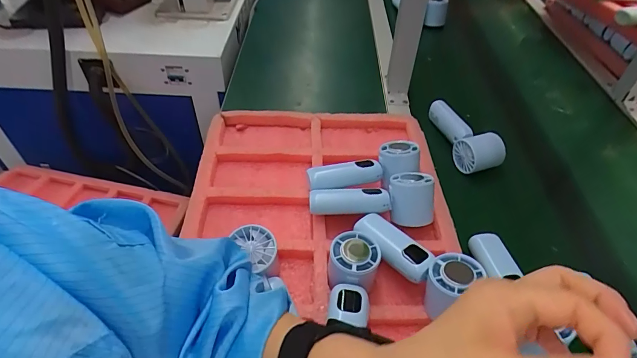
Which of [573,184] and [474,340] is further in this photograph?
[573,184]

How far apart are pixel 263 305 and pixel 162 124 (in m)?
0.726

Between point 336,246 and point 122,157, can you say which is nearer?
point 336,246

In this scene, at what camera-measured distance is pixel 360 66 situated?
98.1 centimetres

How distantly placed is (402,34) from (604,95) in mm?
416

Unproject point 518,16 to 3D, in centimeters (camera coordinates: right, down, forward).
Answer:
(50.6, -41.3, 96.5)

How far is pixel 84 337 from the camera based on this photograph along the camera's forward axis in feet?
0.653

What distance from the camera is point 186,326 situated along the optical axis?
28.5 cm

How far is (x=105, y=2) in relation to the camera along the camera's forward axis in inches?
30.78

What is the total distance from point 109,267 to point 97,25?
741 mm

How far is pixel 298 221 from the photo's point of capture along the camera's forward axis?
49.0 centimetres

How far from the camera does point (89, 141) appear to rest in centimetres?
87.4

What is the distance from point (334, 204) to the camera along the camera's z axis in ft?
1.506

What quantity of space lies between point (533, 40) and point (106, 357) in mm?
1069

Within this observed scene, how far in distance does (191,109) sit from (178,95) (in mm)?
54

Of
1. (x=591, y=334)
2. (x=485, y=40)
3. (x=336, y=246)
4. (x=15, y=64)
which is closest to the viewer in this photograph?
(x=591, y=334)

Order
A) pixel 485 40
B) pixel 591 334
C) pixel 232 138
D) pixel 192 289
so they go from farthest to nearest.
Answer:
pixel 485 40, pixel 232 138, pixel 192 289, pixel 591 334

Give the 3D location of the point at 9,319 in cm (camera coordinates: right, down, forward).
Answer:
(-13.9, 6.3, 17.2)

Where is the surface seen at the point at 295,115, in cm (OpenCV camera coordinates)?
(-3.6, -9.9, 59.6)

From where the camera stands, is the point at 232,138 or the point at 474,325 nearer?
the point at 474,325

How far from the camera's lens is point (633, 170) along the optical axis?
28.19 inches

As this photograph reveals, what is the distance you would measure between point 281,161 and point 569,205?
0.622m

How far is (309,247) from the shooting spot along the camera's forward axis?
444 mm
